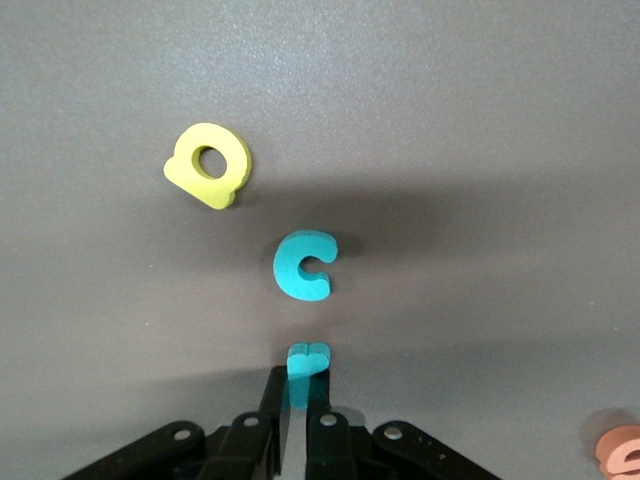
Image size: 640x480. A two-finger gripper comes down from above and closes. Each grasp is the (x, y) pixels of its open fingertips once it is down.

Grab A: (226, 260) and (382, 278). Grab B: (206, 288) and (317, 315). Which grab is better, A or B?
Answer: A

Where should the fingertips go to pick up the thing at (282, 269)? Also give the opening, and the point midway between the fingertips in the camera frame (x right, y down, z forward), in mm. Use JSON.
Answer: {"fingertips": [[309, 175], [309, 338]], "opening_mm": 62, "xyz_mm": [-5, 6, 142]}

